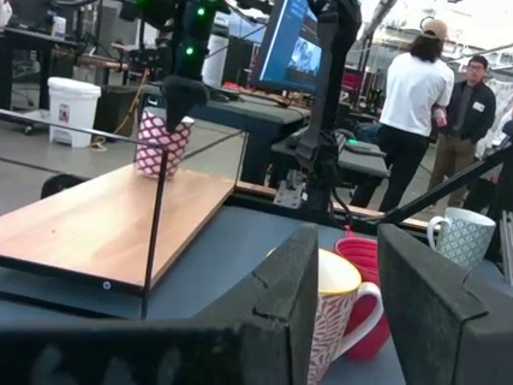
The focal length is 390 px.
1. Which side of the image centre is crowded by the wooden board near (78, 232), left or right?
Left.
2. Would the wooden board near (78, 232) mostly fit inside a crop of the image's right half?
No.
